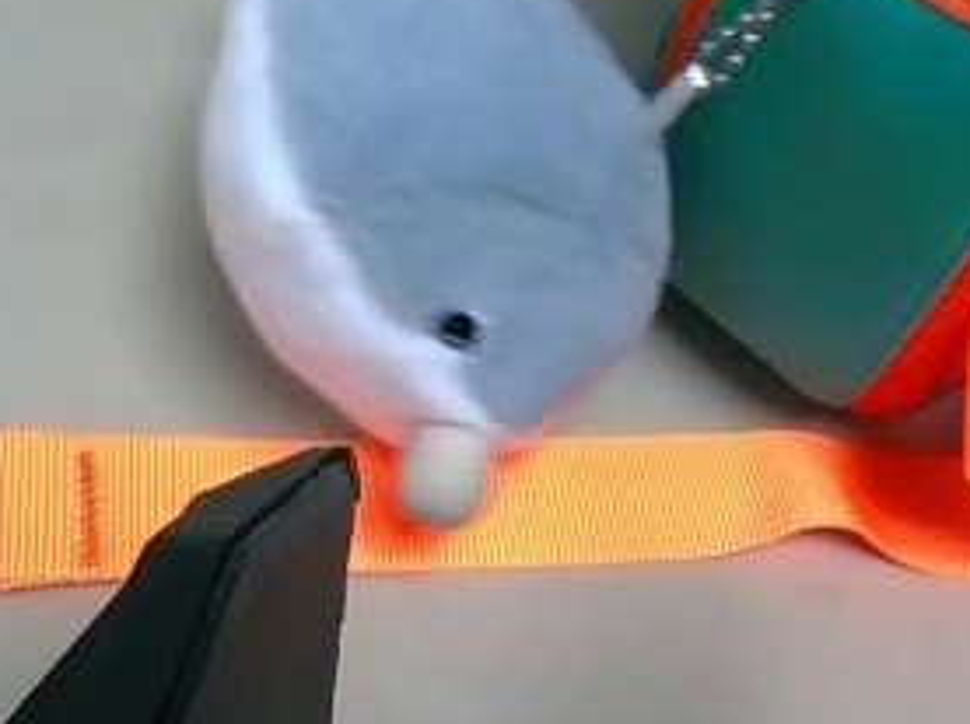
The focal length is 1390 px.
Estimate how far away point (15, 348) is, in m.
0.22
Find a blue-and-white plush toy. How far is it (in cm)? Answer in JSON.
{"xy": [428, 162], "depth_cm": 18.9}
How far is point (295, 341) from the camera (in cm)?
19.2
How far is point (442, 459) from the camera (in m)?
0.20
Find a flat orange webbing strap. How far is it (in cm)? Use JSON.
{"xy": [621, 508], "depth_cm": 24.0}
